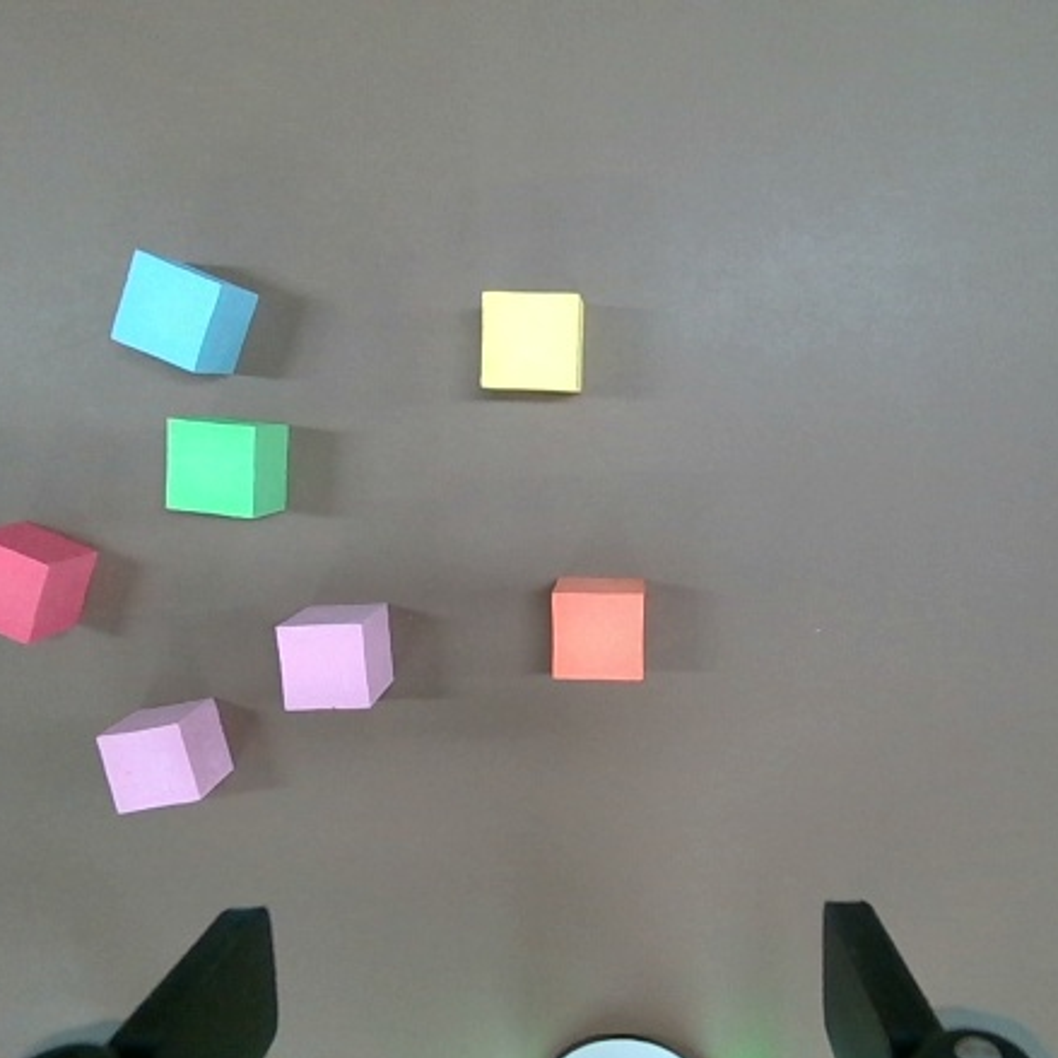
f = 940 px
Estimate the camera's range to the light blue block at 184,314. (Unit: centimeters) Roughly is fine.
~59 cm
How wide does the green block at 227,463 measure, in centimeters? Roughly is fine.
~8 cm
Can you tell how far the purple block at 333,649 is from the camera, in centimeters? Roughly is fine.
~63 cm
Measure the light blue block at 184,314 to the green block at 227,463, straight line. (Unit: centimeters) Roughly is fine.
~10 cm
